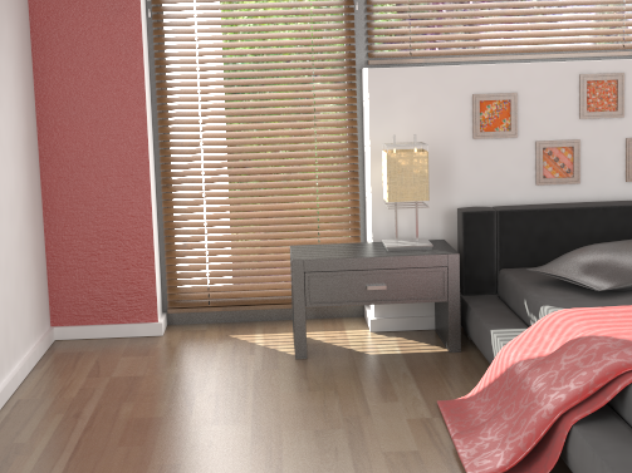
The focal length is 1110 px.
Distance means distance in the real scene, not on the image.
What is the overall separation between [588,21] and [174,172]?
6.88ft

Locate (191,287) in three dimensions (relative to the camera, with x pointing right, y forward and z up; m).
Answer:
(-0.60, 5.36, -0.25)

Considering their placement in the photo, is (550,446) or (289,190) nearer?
(550,446)

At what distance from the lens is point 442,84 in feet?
16.4

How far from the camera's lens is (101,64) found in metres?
5.00

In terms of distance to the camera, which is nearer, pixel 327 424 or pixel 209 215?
pixel 327 424

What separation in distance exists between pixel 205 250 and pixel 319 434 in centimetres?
182

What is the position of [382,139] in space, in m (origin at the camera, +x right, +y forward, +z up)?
(0.30, 5.01, 0.43)

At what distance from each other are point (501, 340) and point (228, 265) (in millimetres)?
1671

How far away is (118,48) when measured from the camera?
4997mm

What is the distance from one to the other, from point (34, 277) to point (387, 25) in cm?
198

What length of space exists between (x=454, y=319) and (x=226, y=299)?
4.03ft

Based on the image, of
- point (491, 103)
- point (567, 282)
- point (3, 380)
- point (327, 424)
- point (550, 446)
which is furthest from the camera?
point (491, 103)

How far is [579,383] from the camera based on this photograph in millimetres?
3238

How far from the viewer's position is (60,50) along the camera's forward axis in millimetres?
4986

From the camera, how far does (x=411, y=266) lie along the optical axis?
4.65m

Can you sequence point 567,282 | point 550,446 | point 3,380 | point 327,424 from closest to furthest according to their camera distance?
point 550,446, point 327,424, point 3,380, point 567,282

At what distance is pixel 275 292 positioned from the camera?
5377 mm

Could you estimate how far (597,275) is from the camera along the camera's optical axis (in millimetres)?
4308

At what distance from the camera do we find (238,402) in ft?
13.5

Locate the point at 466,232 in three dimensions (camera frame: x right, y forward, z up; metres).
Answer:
(0.66, 4.90, 0.02)

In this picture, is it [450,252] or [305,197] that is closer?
[450,252]

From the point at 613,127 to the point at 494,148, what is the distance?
21.6 inches
